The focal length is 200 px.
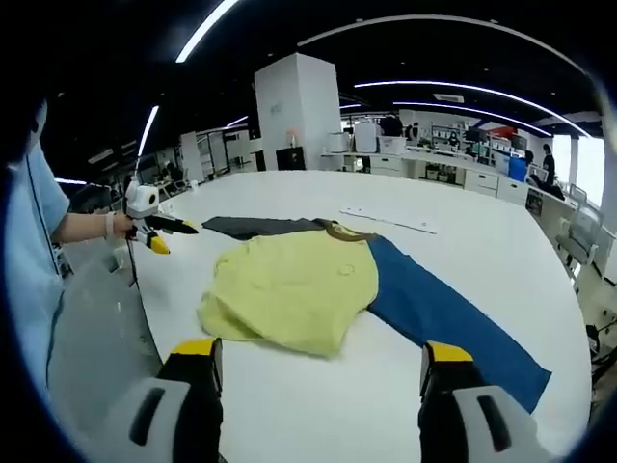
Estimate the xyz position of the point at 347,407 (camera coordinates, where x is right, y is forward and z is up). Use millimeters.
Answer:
(29, 157, -161)

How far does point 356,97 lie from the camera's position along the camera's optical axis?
15.034 feet

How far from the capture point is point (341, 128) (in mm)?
3159

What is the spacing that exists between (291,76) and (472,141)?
481.0 centimetres

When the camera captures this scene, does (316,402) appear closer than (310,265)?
Yes

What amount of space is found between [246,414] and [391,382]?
160 mm

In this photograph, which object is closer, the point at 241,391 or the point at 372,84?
the point at 241,391

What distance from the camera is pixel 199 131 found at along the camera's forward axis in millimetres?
4668

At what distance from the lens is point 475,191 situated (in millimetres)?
1663

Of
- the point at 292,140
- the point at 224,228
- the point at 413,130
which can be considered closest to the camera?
the point at 224,228

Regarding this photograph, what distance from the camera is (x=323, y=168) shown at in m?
3.004

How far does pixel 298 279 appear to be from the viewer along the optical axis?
0.342 m

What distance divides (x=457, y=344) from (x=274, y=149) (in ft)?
11.164

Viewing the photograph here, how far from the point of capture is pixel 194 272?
39.3cm

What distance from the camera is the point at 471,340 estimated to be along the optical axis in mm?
189

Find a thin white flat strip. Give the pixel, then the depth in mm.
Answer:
(386, 220), 525 mm

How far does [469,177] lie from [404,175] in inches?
33.93

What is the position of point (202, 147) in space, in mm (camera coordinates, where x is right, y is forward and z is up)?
(-3531, 4903, 3052)
